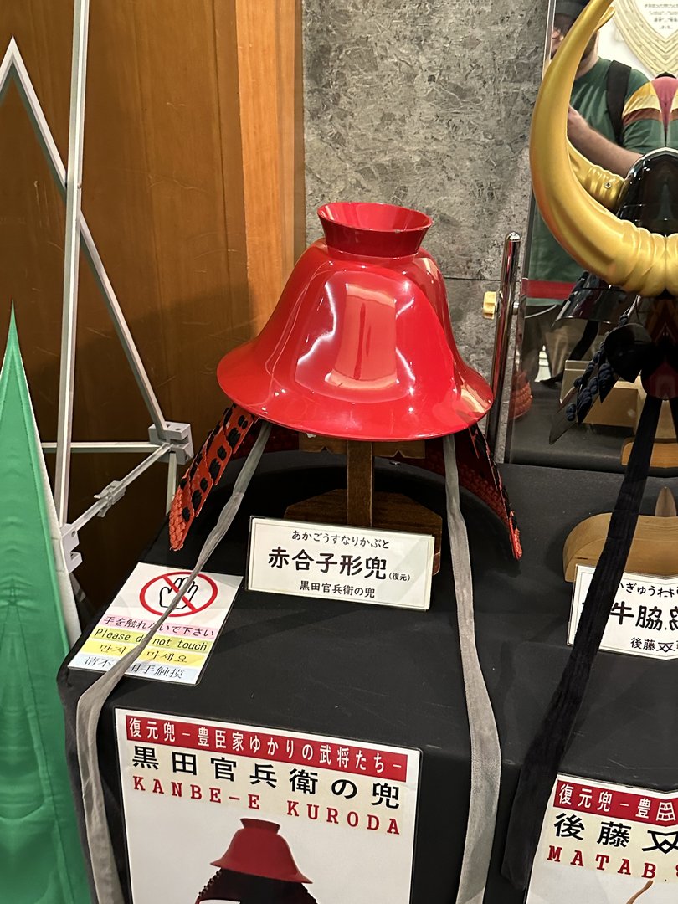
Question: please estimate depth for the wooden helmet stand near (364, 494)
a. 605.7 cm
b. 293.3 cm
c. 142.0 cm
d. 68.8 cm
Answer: c

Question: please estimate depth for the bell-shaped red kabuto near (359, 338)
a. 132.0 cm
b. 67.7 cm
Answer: a

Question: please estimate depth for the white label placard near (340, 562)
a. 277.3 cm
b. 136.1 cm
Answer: b

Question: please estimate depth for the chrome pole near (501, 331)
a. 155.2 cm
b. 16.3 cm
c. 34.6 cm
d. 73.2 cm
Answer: a

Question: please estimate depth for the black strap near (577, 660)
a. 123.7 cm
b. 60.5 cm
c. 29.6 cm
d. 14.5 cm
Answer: a

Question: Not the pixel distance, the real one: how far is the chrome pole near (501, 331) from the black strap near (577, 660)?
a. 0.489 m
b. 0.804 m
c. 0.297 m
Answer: a

